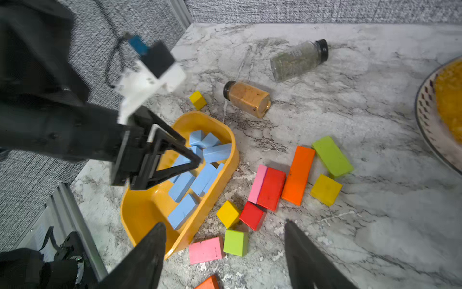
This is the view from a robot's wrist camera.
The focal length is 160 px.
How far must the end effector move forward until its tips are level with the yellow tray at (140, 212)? 176 mm
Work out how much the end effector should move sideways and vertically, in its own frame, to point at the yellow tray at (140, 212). Left: 180 mm / down: 190 mm
